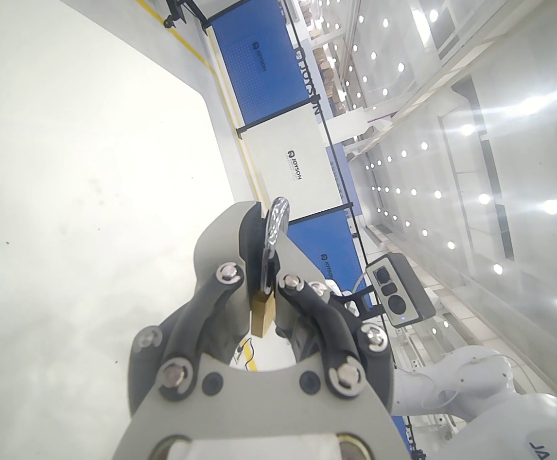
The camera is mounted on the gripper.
pixel [518, 119] distance from viewpoint: 2.99 meters
depth to pixel [458, 82]: 3.85 meters
pixel [76, 81] camera distance: 0.29 meters
nearer of pixel [88, 82] and pixel [390, 159]: Pixel [88, 82]
dist pixel [76, 81] to pixel [482, 237]: 5.92 meters
